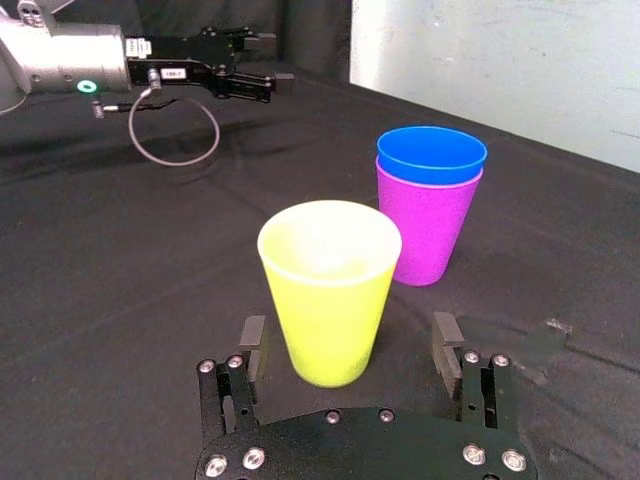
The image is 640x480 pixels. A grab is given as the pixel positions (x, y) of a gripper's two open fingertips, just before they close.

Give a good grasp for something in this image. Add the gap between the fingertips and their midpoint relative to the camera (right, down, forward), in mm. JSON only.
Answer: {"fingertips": [[244, 286], [416, 287]], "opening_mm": 83, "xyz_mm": [3, 20, 191]}

